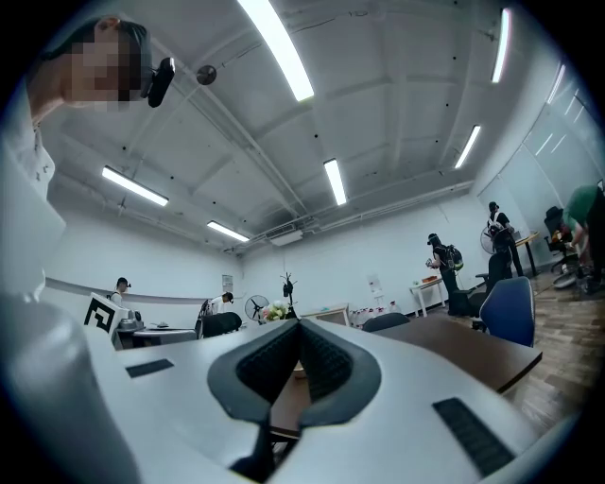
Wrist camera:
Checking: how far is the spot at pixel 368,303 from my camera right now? About 3.08 meters
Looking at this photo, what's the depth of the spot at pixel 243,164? About 2.14 meters
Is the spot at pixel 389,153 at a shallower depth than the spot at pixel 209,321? Nope
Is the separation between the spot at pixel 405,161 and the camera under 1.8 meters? Nope
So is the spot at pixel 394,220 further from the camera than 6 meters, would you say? Nope
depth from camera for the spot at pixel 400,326 About 0.74 meters
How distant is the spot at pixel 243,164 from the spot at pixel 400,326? About 2.90 meters
